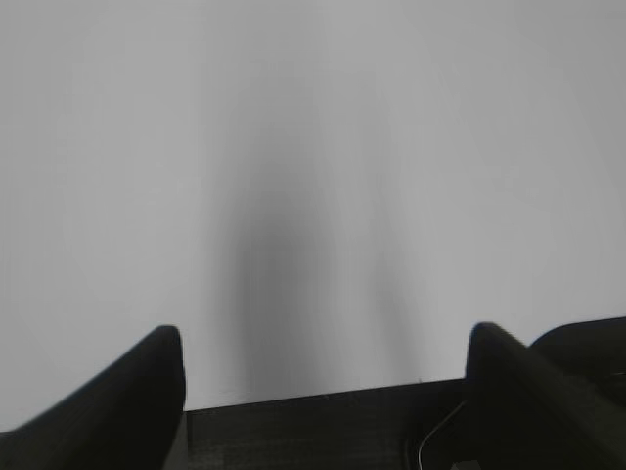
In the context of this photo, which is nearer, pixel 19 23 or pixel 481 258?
pixel 481 258

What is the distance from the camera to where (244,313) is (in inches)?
12.73

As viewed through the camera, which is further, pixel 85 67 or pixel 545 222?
pixel 85 67

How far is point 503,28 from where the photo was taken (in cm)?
34.4

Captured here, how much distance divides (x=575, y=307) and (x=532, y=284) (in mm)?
28

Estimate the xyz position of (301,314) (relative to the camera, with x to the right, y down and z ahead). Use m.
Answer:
(-0.007, 0.063, 0.318)

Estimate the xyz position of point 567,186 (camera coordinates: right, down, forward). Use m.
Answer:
(0.166, -0.021, 0.316)

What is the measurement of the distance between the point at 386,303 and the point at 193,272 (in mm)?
134

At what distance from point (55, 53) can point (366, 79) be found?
0.815ft

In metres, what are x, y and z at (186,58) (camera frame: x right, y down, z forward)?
(-0.097, -0.123, 0.371)

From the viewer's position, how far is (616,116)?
0.321 m

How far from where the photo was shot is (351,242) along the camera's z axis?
324 millimetres

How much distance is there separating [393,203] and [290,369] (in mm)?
130

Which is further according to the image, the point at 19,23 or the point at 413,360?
the point at 19,23

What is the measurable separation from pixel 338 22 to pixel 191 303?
0.231 meters

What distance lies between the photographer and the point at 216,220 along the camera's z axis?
1.114 ft

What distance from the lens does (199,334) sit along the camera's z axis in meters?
0.324

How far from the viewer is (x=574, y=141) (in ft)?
1.054

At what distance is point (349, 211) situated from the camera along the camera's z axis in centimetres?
32.9

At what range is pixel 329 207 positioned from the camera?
0.332 m

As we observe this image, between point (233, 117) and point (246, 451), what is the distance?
63.9 centimetres
